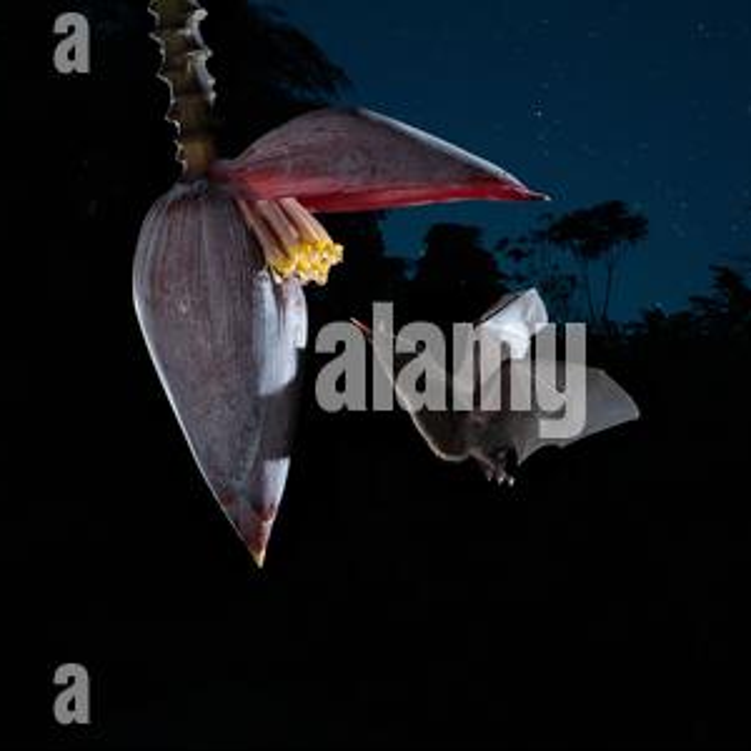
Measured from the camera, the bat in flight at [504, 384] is 82cm away.
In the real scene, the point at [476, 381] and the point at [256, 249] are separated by 11cm, point to point.
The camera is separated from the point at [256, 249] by 82cm.
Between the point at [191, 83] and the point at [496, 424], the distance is 20cm.
